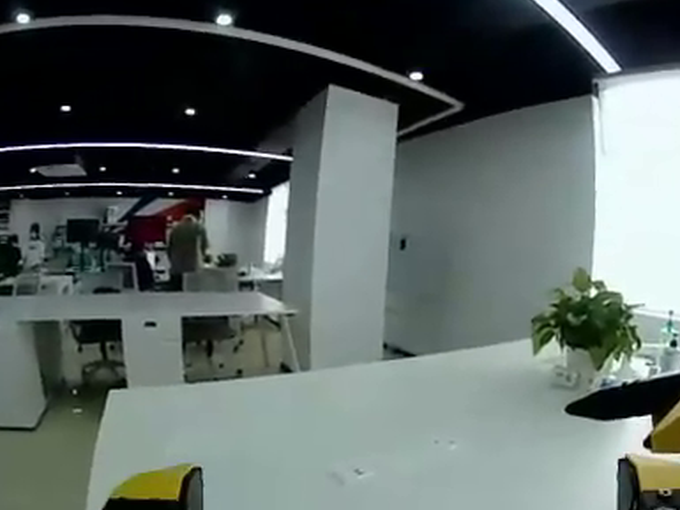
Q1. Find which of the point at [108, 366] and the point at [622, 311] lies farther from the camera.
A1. The point at [108, 366].

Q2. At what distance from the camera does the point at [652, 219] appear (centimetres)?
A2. That's 176 cm.

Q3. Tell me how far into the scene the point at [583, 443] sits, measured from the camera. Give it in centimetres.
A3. Its depth is about 59 cm.

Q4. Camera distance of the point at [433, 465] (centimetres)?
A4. That's 59 cm.

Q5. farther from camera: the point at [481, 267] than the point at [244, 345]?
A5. no

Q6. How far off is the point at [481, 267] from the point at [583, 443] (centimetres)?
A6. About 247 cm apart.

